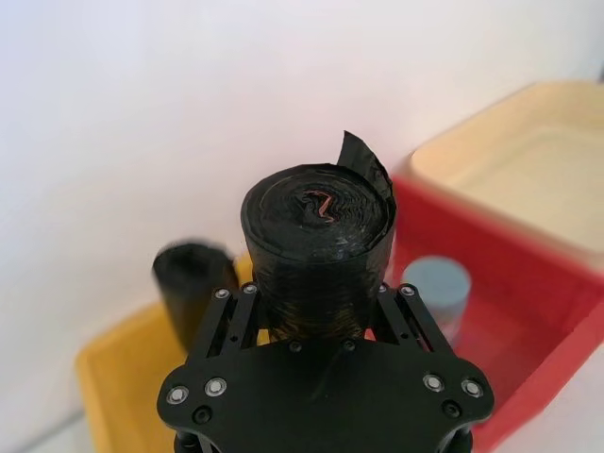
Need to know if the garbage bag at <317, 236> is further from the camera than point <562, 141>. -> no
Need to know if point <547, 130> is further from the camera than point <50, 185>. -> yes
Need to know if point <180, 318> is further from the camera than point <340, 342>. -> yes
